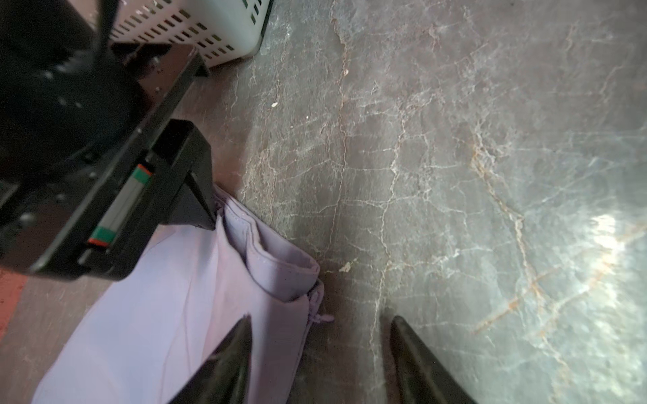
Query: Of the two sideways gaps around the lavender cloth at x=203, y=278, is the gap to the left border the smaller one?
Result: yes
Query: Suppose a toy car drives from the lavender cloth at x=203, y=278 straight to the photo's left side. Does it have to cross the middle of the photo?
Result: no
